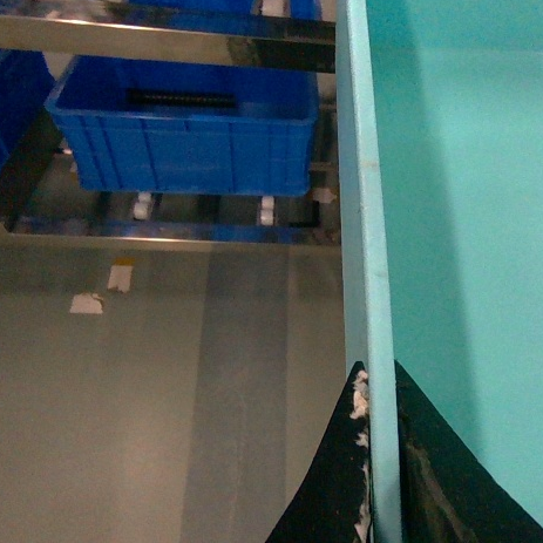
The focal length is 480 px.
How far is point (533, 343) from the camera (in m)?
0.182
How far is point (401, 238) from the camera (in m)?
0.191
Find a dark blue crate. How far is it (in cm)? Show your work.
Position in the image: (250, 149)
Opposite edges: (55, 120), (311, 138)
Apparent size = sqrt((311 - 55)^2 + (138 - 120)^2) = 257 px
Actual size ≈ 39.9 cm
Depth = focal length * actual size / apparent size = 480 * 39.9 / 257 = 74.5 cm
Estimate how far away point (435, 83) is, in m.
0.216
